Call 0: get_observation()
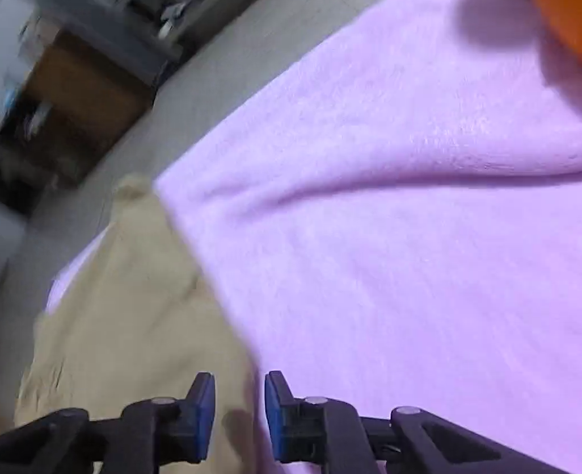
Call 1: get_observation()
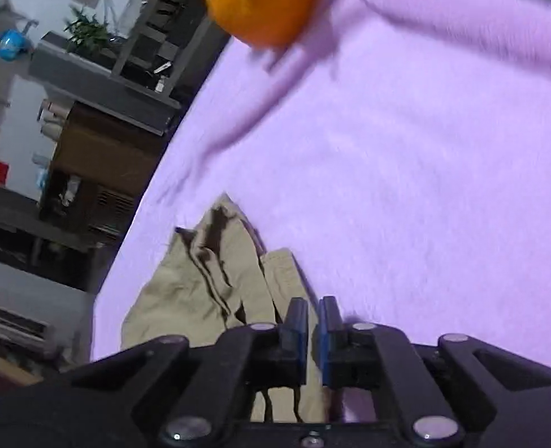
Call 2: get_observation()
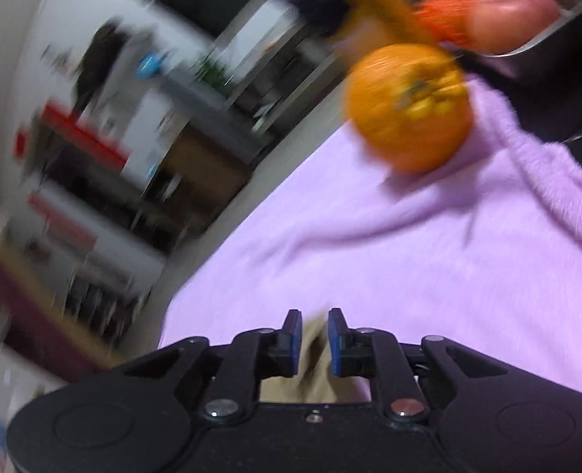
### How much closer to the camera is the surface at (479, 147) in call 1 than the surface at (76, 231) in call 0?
180.3 cm

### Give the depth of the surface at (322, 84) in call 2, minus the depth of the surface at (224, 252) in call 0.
170.4 cm

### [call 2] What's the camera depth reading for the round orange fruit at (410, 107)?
16.9 cm

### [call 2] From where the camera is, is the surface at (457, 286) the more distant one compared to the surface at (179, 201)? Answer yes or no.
No

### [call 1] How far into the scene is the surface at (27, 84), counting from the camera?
214.7 cm

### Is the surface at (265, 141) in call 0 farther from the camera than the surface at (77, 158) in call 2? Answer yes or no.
No

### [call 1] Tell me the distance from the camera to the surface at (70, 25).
194.7 cm

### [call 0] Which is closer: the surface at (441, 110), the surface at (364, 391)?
The surface at (364, 391)

